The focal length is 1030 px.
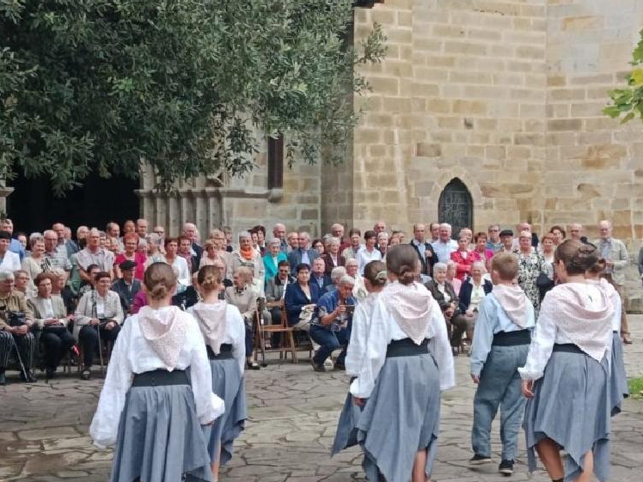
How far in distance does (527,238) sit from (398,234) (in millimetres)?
2203

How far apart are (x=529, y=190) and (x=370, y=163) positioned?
13.8 ft

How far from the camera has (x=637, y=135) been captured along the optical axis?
1940 centimetres

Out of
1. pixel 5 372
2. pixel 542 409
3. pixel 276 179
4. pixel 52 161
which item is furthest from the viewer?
pixel 276 179

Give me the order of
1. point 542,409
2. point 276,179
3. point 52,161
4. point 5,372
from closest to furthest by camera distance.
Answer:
point 542,409, point 52,161, point 5,372, point 276,179

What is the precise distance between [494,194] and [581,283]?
13.5 meters

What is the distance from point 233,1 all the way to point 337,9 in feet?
9.29

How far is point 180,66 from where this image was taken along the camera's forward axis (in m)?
8.19

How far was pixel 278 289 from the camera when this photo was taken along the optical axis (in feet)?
46.9

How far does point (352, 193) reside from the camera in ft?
56.8

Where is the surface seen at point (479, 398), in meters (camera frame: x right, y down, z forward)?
(1.19, 1.19, 7.78)

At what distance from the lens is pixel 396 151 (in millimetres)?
17646

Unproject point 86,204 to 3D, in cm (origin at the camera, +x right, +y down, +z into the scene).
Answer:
(-516, -79, 2270)

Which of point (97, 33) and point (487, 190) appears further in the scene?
point (487, 190)

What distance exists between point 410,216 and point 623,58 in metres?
5.08

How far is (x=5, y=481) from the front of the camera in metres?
7.43

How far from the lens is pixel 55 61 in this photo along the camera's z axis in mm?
7798

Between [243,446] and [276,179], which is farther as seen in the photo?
[276,179]

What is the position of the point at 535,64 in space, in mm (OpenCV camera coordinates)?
(4179, -3447, 20115)

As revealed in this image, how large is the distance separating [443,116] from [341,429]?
1255 centimetres

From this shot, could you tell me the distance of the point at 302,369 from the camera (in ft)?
43.4

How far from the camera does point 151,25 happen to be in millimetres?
8127
